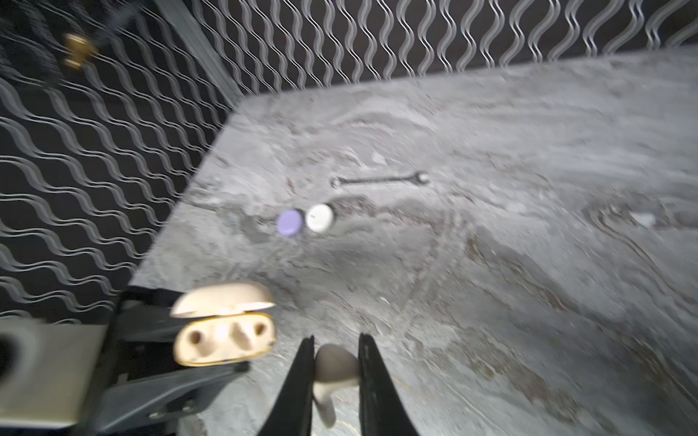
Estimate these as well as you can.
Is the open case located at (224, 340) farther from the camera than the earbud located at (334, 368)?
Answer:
yep
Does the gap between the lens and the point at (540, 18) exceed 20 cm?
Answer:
yep
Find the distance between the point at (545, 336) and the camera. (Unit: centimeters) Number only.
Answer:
27.3
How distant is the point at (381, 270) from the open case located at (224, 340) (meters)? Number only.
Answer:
0.259
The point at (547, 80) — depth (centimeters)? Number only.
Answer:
44.1
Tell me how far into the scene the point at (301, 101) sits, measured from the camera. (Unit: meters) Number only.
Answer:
0.641
